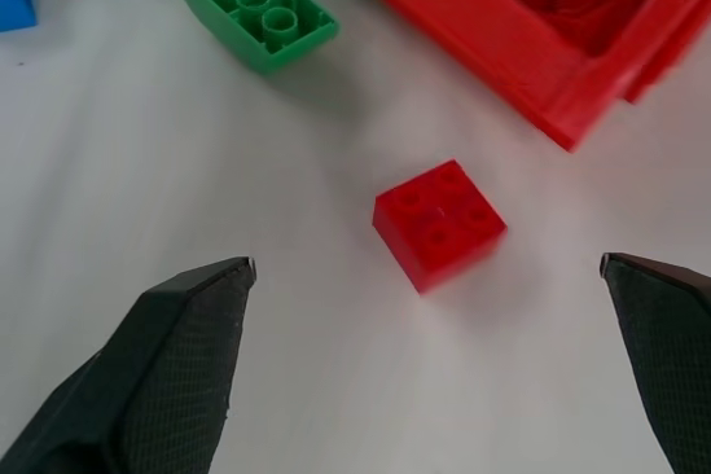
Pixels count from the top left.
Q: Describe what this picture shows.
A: A small red toy brick with four studs sits between two dark gripper fingers, with a green piece, a larger red plastic object and a bit of something blue near the top edge.
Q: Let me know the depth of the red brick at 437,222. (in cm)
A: It's about 16.5 cm away.
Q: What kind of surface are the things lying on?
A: A plain, whitish surface
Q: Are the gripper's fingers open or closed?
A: They are open, with a wide gap between them.
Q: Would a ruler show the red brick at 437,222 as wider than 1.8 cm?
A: Yep.
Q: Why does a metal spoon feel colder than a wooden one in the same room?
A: Metal conducts heat away from your hand faster than wood does.
